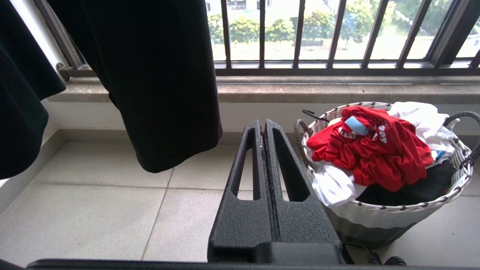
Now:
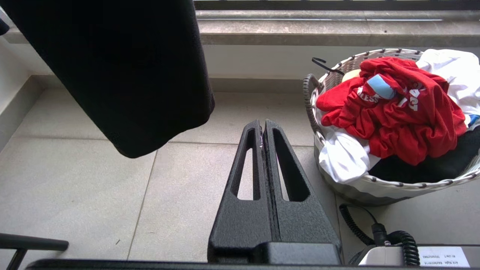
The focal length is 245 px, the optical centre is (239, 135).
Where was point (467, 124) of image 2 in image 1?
[434, 158]
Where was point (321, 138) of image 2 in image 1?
[312, 170]
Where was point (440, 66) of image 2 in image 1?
[407, 114]
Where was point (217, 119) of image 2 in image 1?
[221, 167]
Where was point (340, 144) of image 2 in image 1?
[328, 174]
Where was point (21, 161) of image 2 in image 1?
[35, 205]
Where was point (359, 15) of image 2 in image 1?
[340, 80]
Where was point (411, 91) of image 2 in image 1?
[379, 127]
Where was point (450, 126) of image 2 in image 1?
[416, 155]
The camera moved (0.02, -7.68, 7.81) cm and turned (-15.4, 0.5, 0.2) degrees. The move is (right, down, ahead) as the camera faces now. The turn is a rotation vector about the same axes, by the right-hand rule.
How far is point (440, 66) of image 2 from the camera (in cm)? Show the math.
Same point in image 1: (407, 114)
Lens distortion: small
With the camera's turn undone = (407, 114) rotated by (15.4, -0.5, -0.2) degrees = (414, 44)
Disparity in x = 414 - 440 = -26 px
Pixels from centre = 414 - 239 = 175 px
Depth = (focal length × move right - pixels from centre × move ahead) / disparity = (245 × 0.02 - 175 × 7.81) / (-26) = (4.9 - 1366.75) / (-26) = -1361.85 / (-26) = 52.4 cm
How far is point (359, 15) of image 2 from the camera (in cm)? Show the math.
Same point in image 1: (340, 80)
Lens distortion: small
With the camera's turn undone = (340, 80) rotated by (15.4, -0.5, -0.2) degrees = (348, 4)
Disparity in x = 348 - 359 = -11 px
Pixels from centre = 348 - 239 = 109 px
Depth = (focal length × move right - pixels from centre × move ahead) / disparity = (245 × 0.02 - 109 × 7.81) / (-11) = (4.9 - 851.29) / (-11) = -846.39 / (-11) = 76.9 cm
